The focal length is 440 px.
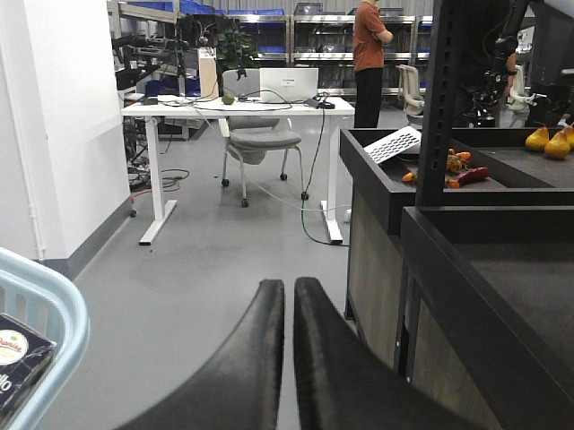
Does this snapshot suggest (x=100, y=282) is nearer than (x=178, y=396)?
No

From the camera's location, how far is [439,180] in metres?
0.870

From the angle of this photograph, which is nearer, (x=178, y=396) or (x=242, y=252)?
(x=178, y=396)

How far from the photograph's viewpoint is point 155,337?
1693mm

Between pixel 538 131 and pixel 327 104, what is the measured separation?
3.524 feet

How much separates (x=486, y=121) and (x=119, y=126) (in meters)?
2.042

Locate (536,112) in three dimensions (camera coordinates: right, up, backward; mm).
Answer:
(1176, 409, -2078)

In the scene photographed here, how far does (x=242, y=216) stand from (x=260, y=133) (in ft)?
2.196

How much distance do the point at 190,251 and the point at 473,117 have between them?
1582 millimetres

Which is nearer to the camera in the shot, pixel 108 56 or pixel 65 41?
pixel 65 41

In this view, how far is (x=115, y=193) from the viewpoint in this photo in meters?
2.644

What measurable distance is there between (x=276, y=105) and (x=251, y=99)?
0.759 ft

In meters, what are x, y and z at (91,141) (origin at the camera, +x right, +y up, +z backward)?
(-0.997, 0.307, -2.320)

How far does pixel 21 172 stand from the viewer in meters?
1.913

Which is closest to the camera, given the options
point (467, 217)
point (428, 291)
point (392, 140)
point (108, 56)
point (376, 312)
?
point (428, 291)

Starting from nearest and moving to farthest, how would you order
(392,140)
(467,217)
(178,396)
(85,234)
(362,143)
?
(178,396) < (467,217) < (392,140) < (362,143) < (85,234)

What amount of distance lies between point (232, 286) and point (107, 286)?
0.573 meters

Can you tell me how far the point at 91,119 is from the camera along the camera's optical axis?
2.304 m

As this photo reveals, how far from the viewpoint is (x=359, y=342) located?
8.6cm

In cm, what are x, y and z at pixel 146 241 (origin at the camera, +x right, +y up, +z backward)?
(-76.1, -23.0, -246.7)

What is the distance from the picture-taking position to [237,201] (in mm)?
3166

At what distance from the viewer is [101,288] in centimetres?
201.9

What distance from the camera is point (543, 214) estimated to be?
865 mm
